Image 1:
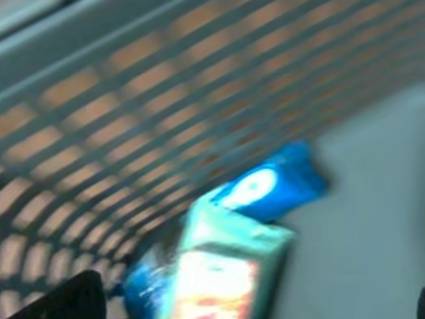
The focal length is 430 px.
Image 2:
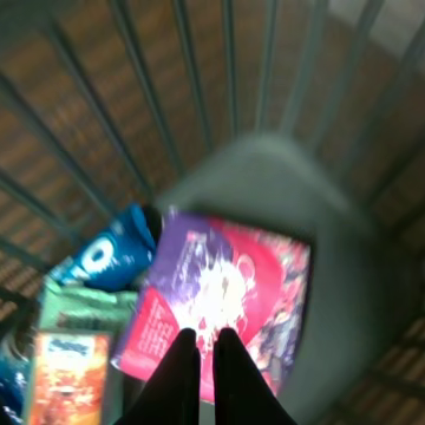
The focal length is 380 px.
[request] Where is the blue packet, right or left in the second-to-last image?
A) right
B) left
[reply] A
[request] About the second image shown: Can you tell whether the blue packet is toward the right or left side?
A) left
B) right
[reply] A
